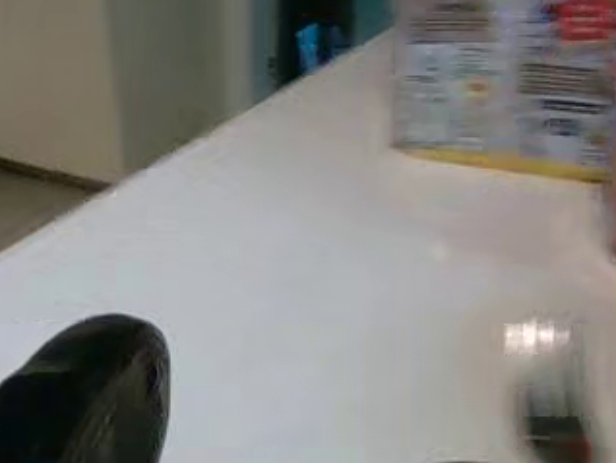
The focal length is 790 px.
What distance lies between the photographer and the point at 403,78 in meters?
0.450

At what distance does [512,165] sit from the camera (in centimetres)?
44.5

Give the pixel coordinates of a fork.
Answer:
(551, 400)

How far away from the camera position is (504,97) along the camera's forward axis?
0.431 meters

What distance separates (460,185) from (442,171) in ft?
0.066

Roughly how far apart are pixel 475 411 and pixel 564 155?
0.733 ft

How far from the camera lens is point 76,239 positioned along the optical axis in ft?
1.205

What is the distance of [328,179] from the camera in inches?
17.19

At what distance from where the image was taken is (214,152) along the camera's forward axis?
469mm

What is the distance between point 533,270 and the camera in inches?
13.63

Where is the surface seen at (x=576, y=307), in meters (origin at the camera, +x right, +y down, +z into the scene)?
(0.111, 0.031, 0.317)

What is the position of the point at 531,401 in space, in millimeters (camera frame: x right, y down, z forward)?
(75, 57, 257)

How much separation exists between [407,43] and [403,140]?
56 mm

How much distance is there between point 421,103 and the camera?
0.452m
